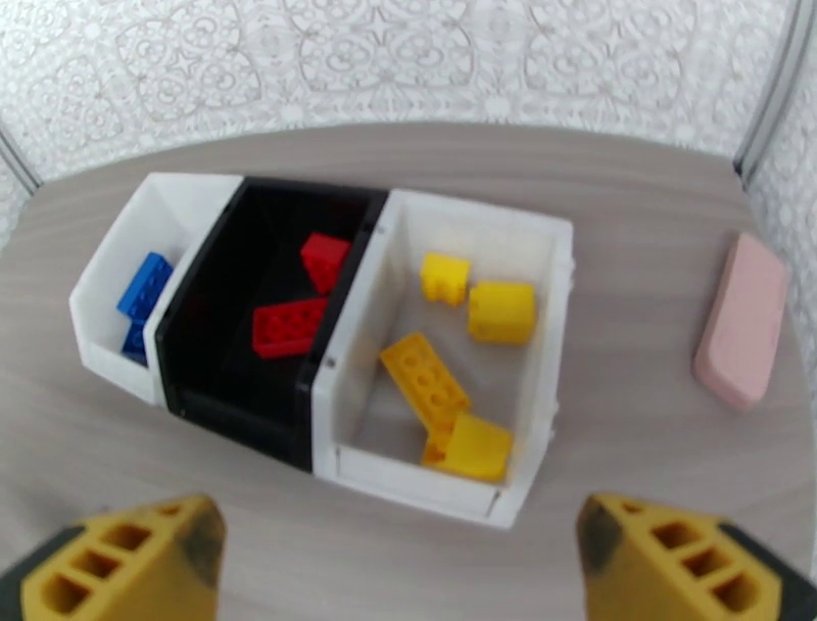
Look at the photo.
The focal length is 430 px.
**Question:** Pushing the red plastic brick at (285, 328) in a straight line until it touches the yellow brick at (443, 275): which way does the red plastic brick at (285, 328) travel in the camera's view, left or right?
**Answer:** Right.

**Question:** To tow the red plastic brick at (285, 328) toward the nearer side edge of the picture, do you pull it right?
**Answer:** No.

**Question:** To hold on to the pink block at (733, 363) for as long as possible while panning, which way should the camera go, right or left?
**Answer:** Right.

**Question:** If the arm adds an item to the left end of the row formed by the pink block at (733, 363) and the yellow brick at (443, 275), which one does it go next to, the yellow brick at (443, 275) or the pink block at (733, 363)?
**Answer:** The yellow brick.

